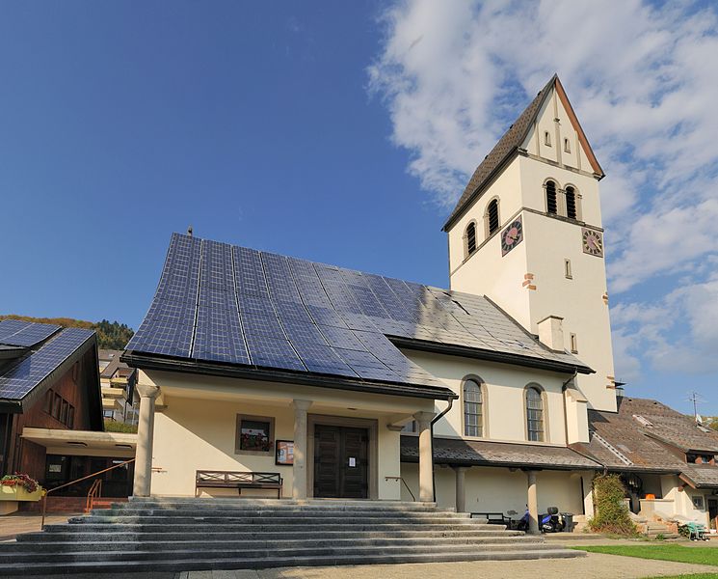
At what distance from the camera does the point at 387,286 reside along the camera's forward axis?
989 inches

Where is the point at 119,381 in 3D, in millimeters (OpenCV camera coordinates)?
(-25125, 9675, 65125)

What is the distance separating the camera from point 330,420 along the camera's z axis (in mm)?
17547

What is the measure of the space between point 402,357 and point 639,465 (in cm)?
1104

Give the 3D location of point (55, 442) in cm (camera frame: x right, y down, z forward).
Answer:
(-1011, 509, 2062)

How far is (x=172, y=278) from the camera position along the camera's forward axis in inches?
730

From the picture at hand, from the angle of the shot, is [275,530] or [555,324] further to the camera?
[555,324]

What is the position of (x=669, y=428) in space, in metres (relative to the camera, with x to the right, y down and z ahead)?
(13.64, 6.12, 27.23)

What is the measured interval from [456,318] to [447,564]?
1353 centimetres

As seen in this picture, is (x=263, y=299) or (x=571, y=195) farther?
(x=571, y=195)

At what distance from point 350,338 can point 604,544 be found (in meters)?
9.29

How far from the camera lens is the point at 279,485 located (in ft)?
52.1

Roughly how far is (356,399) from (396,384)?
1.08 m

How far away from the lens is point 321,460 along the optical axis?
17406 millimetres

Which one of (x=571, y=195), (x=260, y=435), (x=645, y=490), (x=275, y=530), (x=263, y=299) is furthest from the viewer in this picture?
(x=571, y=195)

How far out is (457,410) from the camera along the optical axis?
20969mm

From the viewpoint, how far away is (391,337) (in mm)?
20094

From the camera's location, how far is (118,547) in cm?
1046

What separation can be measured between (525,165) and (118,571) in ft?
81.5

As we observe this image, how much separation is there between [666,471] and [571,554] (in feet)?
38.6

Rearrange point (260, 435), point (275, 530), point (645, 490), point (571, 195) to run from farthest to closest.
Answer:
point (571, 195) > point (645, 490) > point (260, 435) > point (275, 530)

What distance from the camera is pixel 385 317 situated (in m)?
21.8
